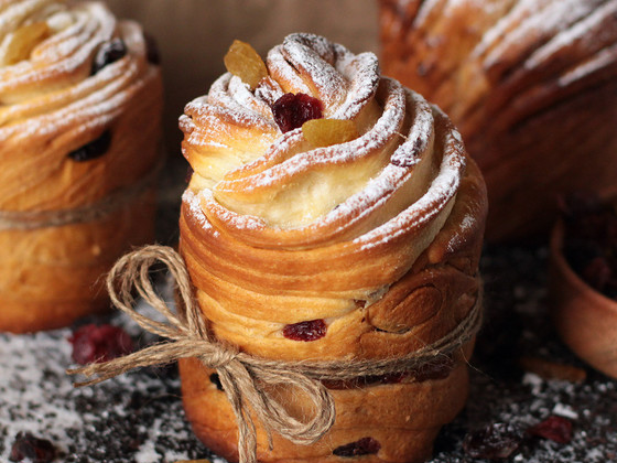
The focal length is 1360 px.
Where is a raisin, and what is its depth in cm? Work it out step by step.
Pixel: (99, 344)
Edge pixels: (73, 346), (130, 341)
Apparent span = sqrt((130 - 73)^2 + (346 - 341)^2) = 57 px
Real span ≈ 1.5 cm
Depth = focal length * real span / apparent span = 1360 * 1.5 / 57 = 35.8 cm
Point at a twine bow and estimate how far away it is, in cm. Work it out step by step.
Pixel: (244, 365)
Edge pixels: (111, 299), (448, 355)
Apparent span = sqrt((448 - 111)^2 + (355 - 299)^2) = 342 px
Real span ≈ 7.7 cm
Depth = focal length * real span / apparent span = 1360 * 7.7 / 342 = 30.6 cm
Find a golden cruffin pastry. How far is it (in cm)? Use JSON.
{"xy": [332, 252], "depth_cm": 28.7}
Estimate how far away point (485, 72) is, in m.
0.38
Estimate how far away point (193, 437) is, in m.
0.34
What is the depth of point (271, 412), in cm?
30.5
